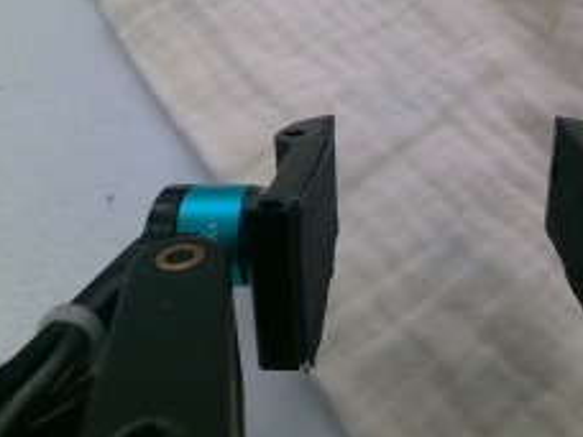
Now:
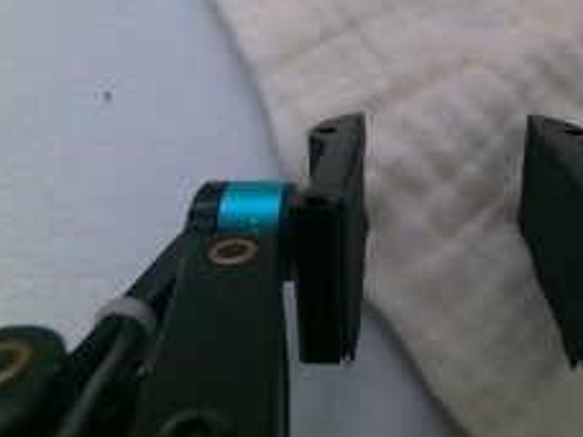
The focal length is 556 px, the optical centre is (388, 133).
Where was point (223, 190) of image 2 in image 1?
on the gripper
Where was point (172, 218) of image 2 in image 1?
hidden
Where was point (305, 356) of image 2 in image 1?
on the gripper
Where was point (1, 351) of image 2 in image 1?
on the gripper
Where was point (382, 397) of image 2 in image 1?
out of view
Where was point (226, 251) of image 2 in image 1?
on the gripper
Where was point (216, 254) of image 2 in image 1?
on the gripper
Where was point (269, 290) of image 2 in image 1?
on the gripper
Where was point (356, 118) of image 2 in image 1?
on the gripper
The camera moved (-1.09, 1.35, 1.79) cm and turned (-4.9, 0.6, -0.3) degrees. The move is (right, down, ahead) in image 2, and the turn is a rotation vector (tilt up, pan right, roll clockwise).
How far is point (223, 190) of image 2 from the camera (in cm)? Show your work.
Match in image 1: it moves with the camera, so can't triangulate
Depth ≈ 7.8 cm
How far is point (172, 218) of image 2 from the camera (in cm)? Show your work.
Match in image 1: hidden, so can't triangulate
Depth ≈ 11.0 cm
